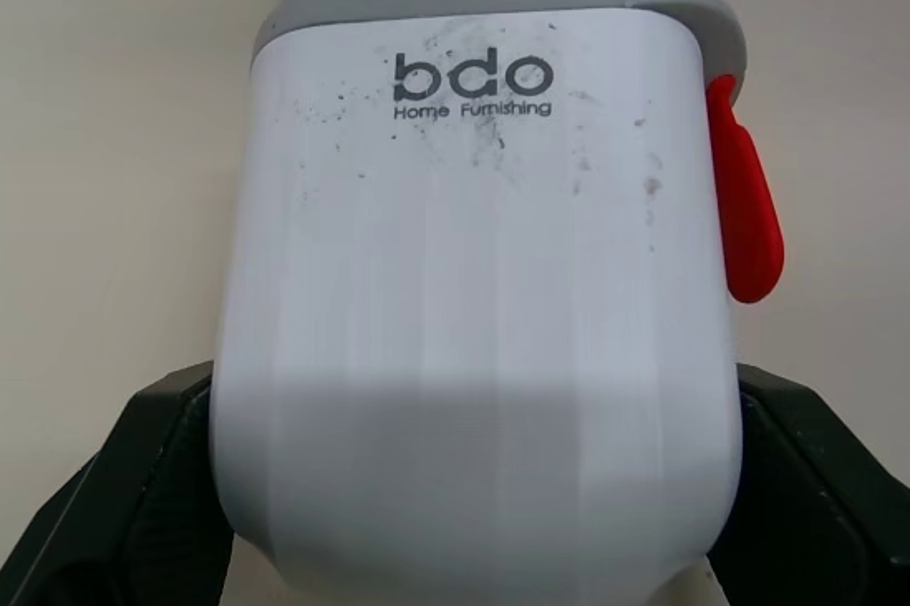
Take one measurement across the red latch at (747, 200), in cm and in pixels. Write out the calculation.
Actual size ≈ 3.2 cm
Opposite edges: (732, 76), (760, 299)
Size in pixels = √((760 − 732)² + (299 − 76)²) = 225 px
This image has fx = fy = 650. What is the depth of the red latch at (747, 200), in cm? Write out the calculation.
Distance = focal length × actual size / size in pixels = 650 × 3.2 / 225 = 9.2 cm
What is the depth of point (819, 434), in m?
0.068
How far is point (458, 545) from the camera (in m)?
0.066
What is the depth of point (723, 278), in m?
0.073
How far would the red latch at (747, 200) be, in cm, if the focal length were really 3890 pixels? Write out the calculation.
Distance = focal length × actual size / size in pixels = 3890 × 3.2 / 225 = 55.3 cm
